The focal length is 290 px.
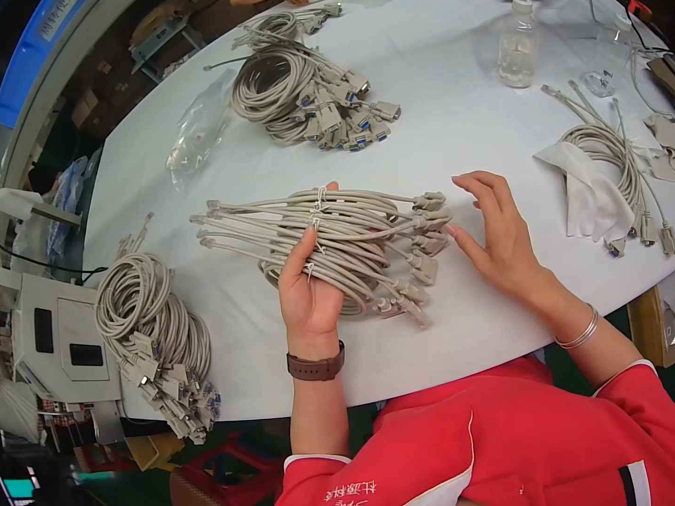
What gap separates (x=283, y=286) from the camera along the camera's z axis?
0.926ft

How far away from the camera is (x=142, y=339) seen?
337mm

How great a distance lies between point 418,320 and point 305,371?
0.474ft

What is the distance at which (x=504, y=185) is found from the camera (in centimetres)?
26.6

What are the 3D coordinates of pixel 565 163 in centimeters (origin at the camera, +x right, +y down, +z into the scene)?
(31.1, -12.8, 29.2)

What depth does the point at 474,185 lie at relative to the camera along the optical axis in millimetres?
271

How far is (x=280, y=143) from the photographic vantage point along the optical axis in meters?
0.50

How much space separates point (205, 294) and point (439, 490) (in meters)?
0.48

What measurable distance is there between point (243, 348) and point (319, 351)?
21.2cm

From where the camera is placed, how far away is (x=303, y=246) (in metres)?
0.28

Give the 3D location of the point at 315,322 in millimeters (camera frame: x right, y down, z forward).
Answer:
(-24, 71, 291)

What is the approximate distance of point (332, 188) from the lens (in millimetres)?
303

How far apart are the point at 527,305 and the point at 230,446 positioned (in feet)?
3.97

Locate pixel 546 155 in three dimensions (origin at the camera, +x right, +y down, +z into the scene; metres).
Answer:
(0.294, -0.143, 0.316)

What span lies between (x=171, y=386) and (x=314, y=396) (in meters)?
0.24

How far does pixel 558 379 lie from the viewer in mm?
375

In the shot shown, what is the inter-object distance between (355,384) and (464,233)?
0.25 meters

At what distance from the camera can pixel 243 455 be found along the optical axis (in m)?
0.88
